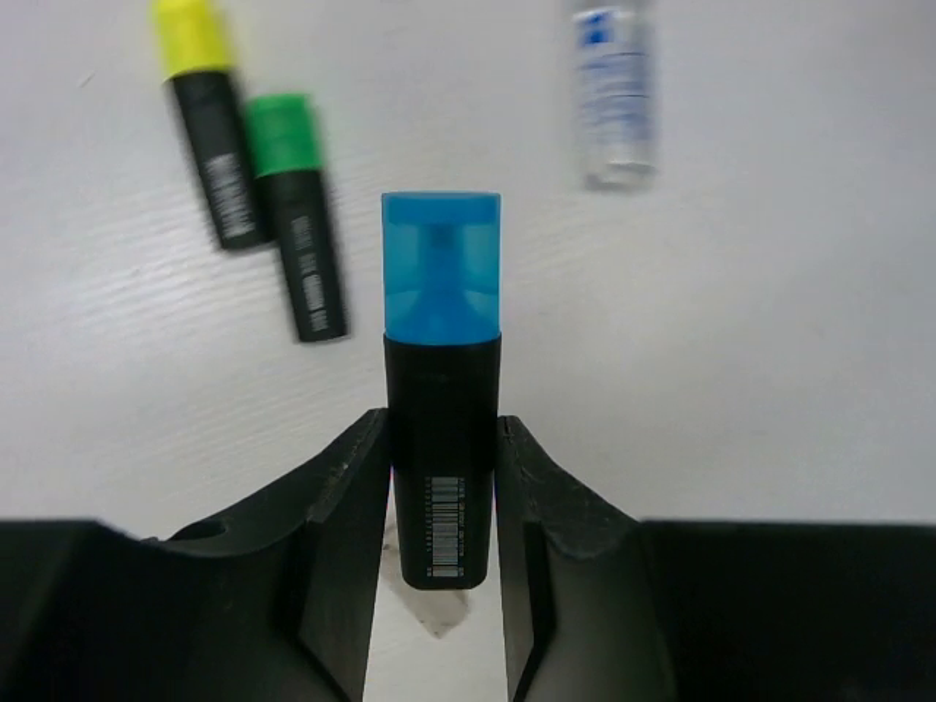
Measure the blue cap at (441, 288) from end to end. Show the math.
Physical size ≈ 3.2 cm
Edges: (441, 193), (441, 344)
Size in pixels = 344 - 193 = 151 px
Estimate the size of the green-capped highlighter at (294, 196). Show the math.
Physical size ≈ 10.3 cm
Edges: (277, 95), (319, 339)
Size in pixels = sqrt((319 - 277)^2 + (339 - 95)^2) = 248 px
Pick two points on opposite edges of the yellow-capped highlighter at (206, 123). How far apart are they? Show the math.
Physical size ≈ 2.3 cm
Edges: (185, 128), (241, 116)
Size in pixels = sqrt((241 - 185)^2 + (128 - 116)^2) = 57 px
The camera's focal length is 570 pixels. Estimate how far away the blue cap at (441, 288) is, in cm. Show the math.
Distance from the camera = focal length * physical size / size in pixels = 570 * 3.2 / 151 = 12.1 cm
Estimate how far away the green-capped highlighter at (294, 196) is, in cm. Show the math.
Distance from the camera = focal length * physical size / size in pixels = 570 * 10.3 / 248 = 23.7 cm
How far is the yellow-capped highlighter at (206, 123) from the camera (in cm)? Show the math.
Distance from the camera = focal length * physical size / size in pixels = 570 * 2.3 / 57 = 23.0 cm
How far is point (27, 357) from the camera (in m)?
0.243
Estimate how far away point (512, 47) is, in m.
0.263
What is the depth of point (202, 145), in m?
0.234
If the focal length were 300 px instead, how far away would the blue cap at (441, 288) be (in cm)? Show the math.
Distance from the camera = focal length * physical size / size in pixels = 300 * 3.2 / 151 = 6.4 cm
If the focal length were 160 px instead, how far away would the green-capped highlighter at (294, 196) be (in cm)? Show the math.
Distance from the camera = focal length * physical size / size in pixels = 160 * 10.3 / 248 = 6.6 cm
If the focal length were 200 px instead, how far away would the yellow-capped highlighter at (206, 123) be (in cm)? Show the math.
Distance from the camera = focal length * physical size / size in pixels = 200 * 2.3 / 57 = 8.1 cm
